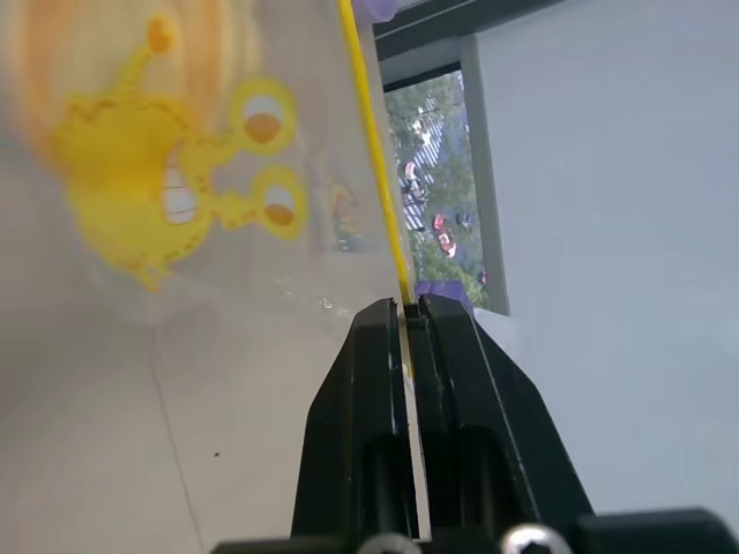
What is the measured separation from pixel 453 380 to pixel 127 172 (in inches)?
7.25

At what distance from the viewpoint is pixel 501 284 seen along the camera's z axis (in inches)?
27.58

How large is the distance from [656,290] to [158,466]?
24.54 inches

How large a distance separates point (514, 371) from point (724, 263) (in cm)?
65.9

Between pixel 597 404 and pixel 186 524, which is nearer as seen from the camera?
pixel 186 524

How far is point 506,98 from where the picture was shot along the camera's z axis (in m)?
0.701

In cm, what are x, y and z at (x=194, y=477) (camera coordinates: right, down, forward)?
(-10.0, 12.0, 26.7)

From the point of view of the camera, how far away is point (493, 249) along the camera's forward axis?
711mm

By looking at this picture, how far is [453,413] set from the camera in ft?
0.210

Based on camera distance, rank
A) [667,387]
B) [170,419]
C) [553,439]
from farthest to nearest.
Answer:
1. [667,387]
2. [170,419]
3. [553,439]

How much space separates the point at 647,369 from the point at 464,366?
661mm

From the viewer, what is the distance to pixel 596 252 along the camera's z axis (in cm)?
64.0

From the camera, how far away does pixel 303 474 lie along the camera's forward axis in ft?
0.204

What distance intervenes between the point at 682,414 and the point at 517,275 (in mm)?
282

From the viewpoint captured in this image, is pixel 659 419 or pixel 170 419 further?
pixel 659 419

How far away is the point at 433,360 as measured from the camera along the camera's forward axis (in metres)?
0.073

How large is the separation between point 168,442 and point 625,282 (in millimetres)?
604

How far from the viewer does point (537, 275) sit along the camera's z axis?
68.3 centimetres

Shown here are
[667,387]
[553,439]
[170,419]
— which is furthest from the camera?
[667,387]

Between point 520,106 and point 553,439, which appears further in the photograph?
point 520,106

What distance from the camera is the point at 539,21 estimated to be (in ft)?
2.172

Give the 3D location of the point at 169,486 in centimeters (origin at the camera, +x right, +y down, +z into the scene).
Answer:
(-10.9, 11.9, 25.2)

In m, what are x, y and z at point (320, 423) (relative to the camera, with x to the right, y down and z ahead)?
(-0.006, 0.022, 0.066)
